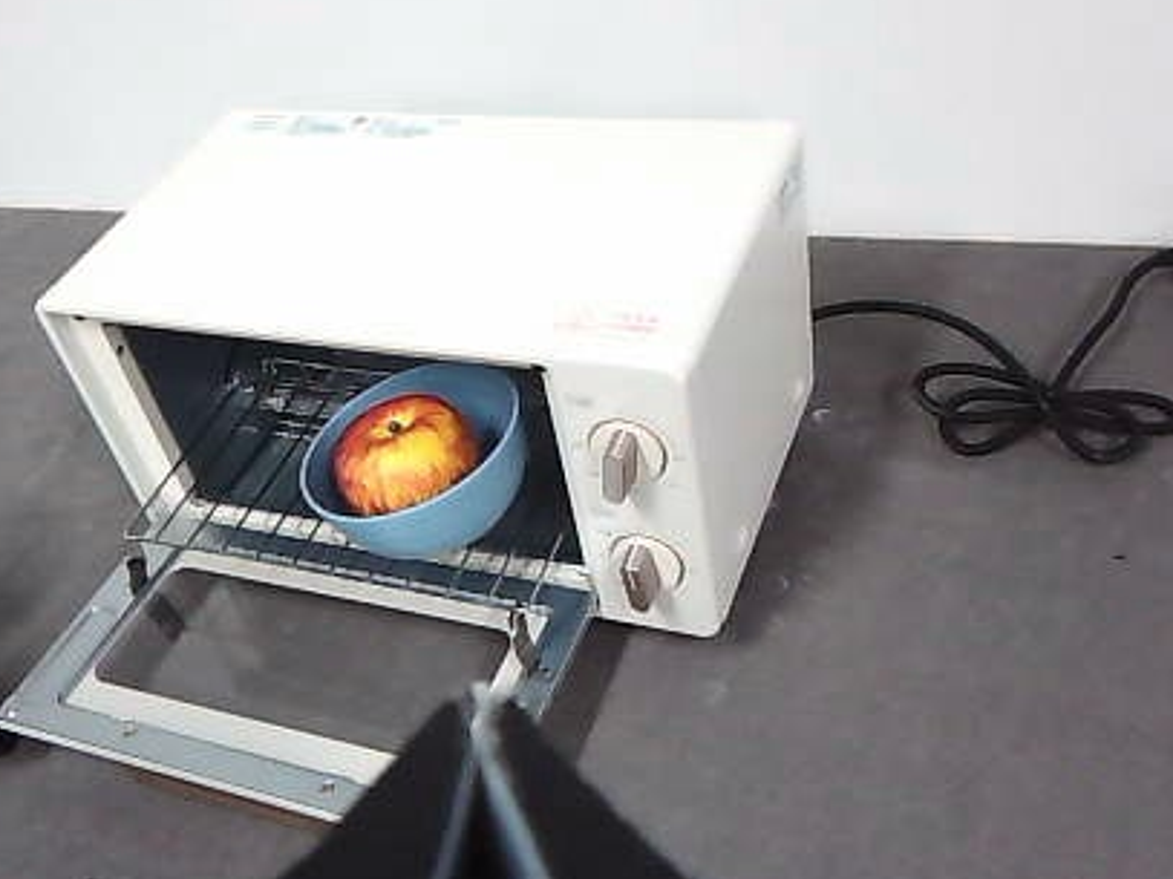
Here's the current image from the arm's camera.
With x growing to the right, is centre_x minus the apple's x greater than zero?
yes
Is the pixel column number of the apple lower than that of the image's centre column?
yes
